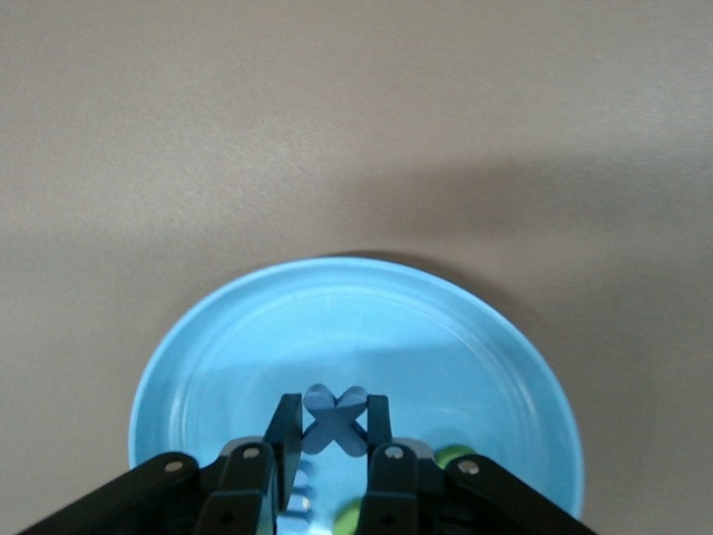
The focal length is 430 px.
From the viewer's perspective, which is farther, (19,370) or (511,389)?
(19,370)

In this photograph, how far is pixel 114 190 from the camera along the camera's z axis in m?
0.202

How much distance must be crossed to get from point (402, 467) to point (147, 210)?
165 mm

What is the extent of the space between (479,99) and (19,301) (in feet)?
0.796

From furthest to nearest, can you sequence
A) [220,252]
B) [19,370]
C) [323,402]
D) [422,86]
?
[19,370]
[220,252]
[422,86]
[323,402]

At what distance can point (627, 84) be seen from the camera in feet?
0.568

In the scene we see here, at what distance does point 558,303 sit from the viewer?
192 millimetres

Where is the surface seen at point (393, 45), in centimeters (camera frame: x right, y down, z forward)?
(1.4, -9.5, 17.9)

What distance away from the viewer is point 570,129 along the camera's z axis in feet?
0.586

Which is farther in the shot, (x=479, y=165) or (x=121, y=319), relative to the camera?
(x=121, y=319)

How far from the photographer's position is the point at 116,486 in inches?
4.00

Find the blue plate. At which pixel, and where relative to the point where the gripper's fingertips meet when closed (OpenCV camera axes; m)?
(334, 323), offset (-0.001, -0.039, 0.035)

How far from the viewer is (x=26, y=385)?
0.227 metres

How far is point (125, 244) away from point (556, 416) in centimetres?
20.9

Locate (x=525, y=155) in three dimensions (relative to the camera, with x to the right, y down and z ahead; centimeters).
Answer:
(7.0, -4.9, 18.2)

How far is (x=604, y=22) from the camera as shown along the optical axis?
170 millimetres

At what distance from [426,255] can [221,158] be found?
102 millimetres

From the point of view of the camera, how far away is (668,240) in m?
0.182
